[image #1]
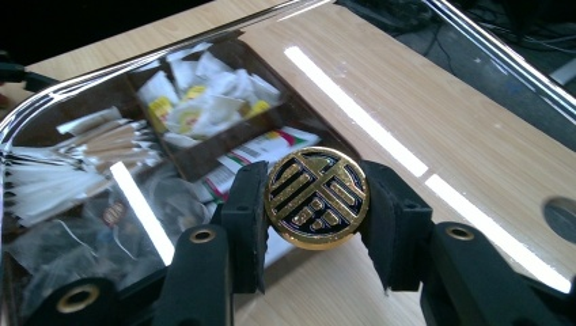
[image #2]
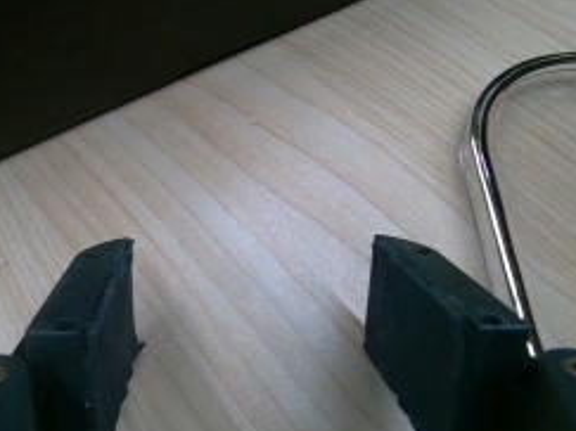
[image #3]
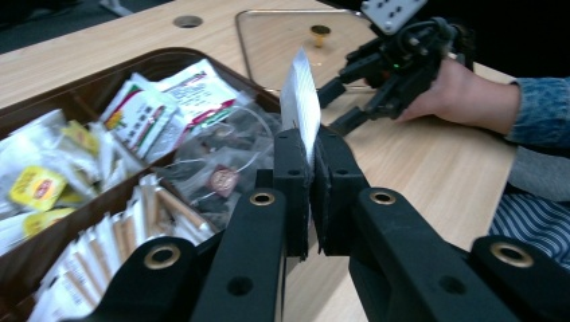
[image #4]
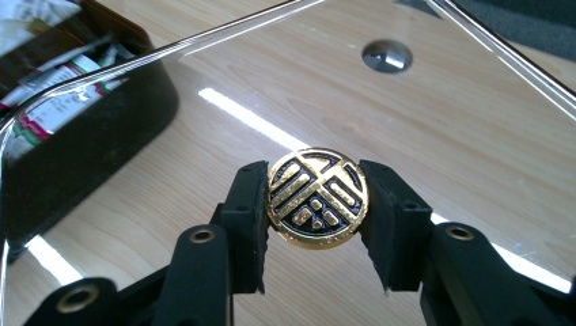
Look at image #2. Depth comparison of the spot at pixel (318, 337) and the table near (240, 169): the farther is the table near (240, 169).
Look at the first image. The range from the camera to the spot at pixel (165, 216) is 214 millimeters.
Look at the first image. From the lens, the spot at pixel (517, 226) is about 273 millimeters away.
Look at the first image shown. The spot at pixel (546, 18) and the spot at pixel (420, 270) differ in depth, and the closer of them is the spot at pixel (420, 270).
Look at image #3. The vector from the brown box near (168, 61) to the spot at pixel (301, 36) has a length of 253 millimeters.
